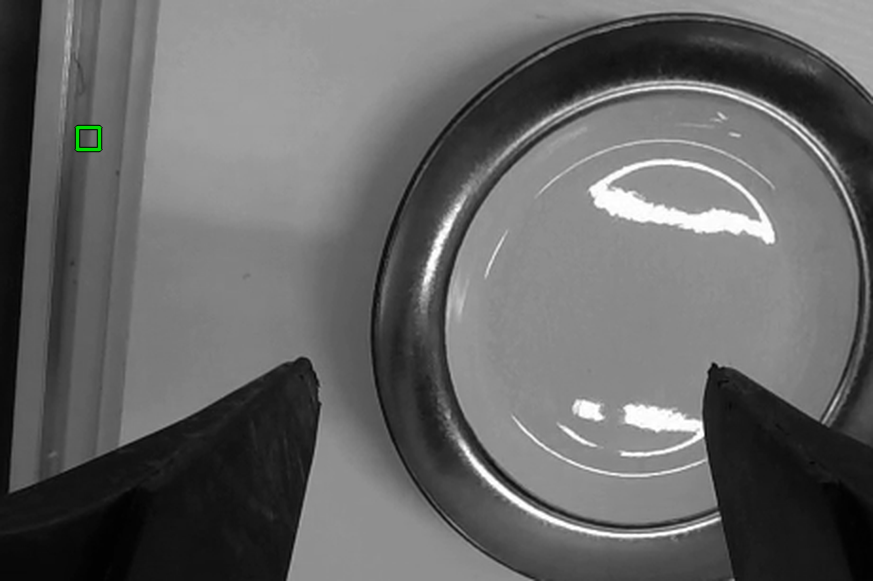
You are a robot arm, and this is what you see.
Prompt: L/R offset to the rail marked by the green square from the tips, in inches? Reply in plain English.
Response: It comes to 6.6 in to the left.

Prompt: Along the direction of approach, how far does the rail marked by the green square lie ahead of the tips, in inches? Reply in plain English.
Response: Something like 5.7 in.

